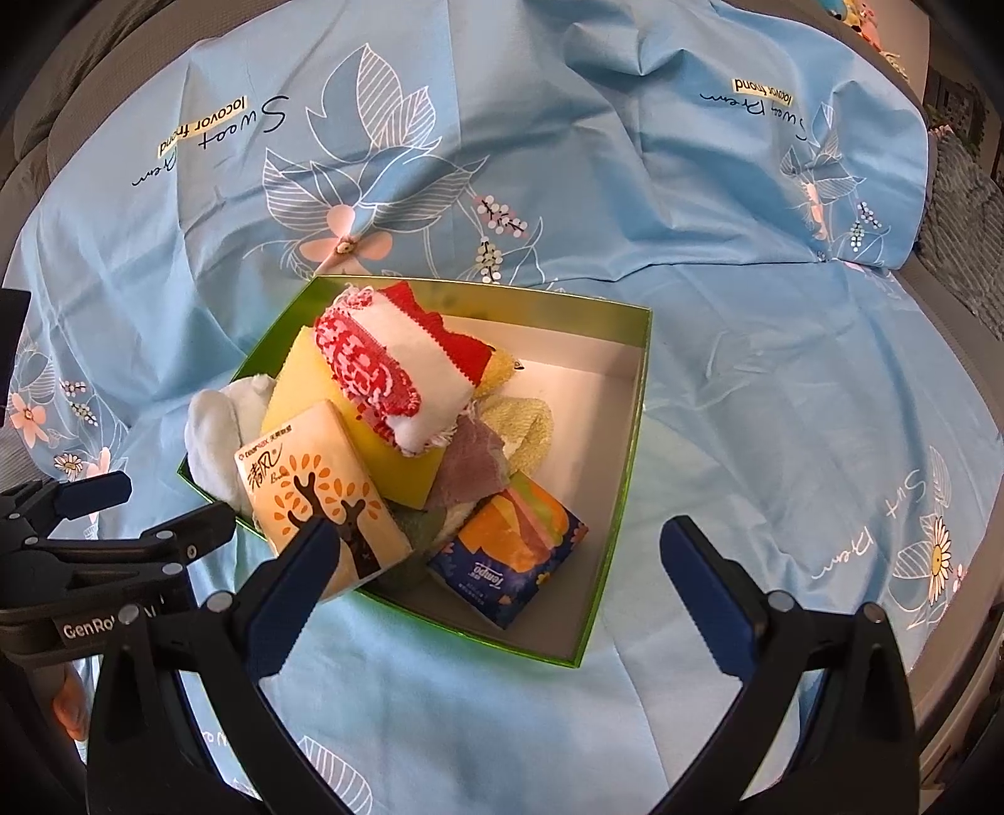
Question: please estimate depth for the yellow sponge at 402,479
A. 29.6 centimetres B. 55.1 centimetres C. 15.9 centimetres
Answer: C

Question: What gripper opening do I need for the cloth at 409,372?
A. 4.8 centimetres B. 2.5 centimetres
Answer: A

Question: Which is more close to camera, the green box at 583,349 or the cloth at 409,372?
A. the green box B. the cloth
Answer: B

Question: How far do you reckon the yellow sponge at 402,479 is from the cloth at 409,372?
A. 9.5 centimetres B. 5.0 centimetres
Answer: B

